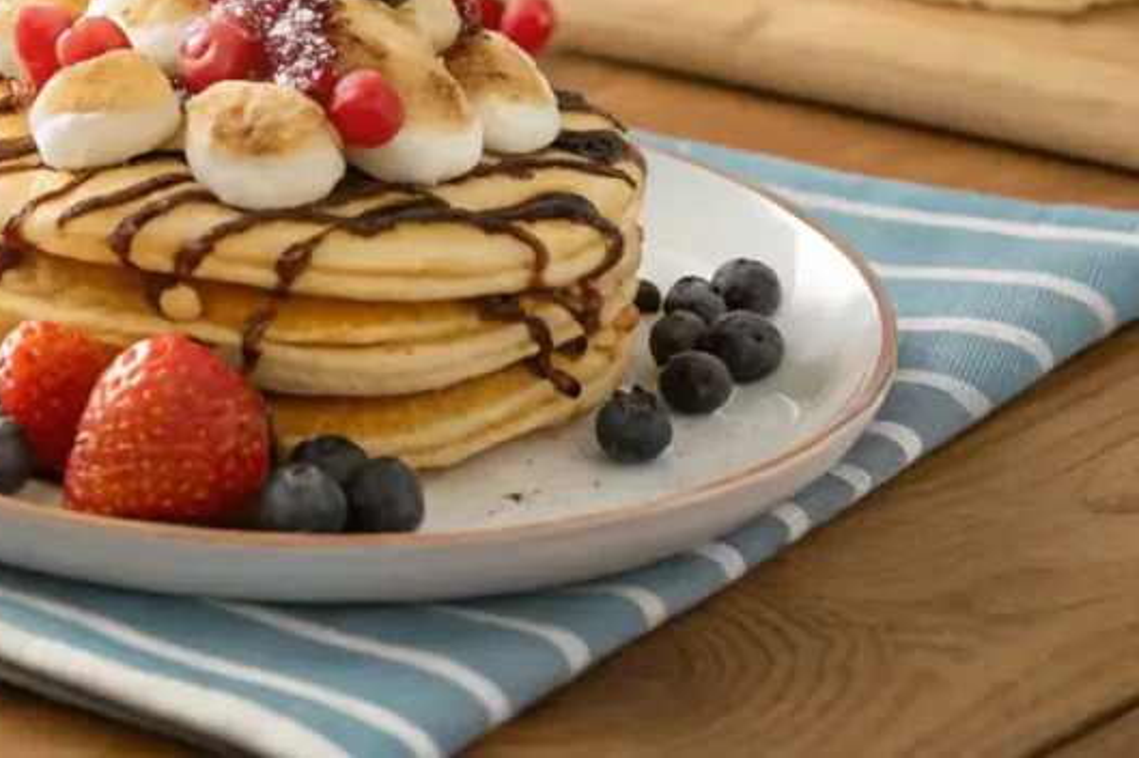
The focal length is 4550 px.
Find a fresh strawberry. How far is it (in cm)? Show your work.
Location: (169, 438)
Opposite edges: (65, 476), (263, 401)
Size in the image = sqrt((263 - 65)^2 + (476 - 401)^2) = 212 px
Actual size ≈ 3.8 cm
Distance = focal length * actual size / size in the image = 4550 * 3.8 / 212 = 81.6 cm
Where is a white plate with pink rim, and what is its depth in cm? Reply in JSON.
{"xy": [468, 502], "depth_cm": 83.8}
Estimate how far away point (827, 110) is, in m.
1.076
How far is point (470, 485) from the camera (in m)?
0.844
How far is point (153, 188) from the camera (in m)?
0.843
